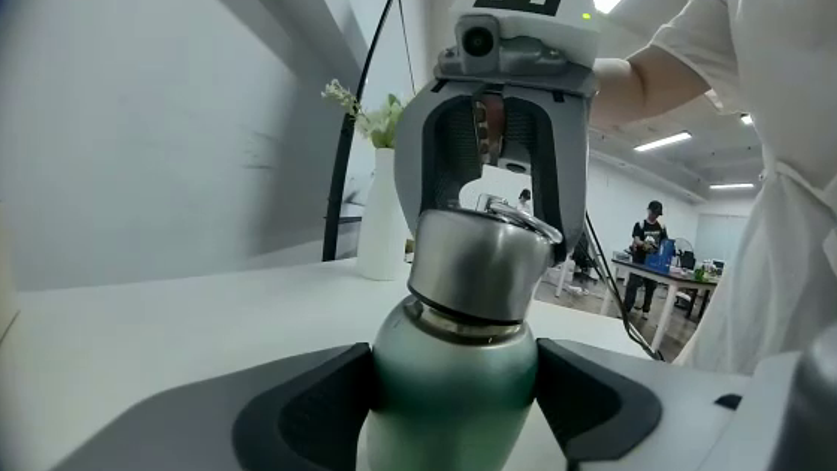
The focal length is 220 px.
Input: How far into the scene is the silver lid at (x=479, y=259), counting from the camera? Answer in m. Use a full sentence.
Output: The estimated depth of the silver lid at (x=479, y=259) from the camera is 0.078 m.
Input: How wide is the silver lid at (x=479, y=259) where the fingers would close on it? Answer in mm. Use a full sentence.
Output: Measured across, the silver lid at (x=479, y=259) comes to 51 mm.
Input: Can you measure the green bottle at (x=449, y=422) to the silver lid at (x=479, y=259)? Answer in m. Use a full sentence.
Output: The distance from the green bottle at (x=449, y=422) to the silver lid at (x=479, y=259) is 0.069 m.
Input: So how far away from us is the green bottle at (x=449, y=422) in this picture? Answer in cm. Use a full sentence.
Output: In this image, the depth of the green bottle at (x=449, y=422) is roughly 7.5 cm.
